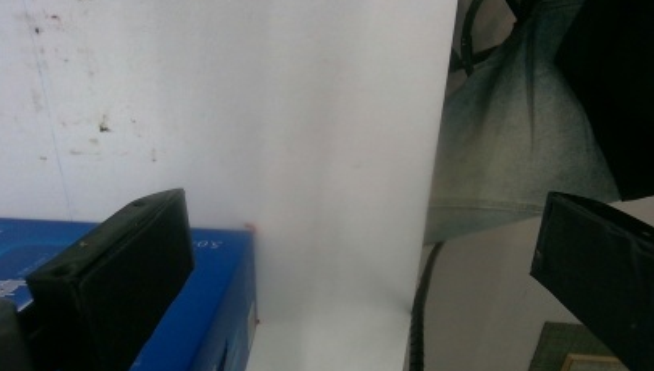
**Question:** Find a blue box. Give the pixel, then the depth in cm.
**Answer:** [208, 300], 20.7 cm

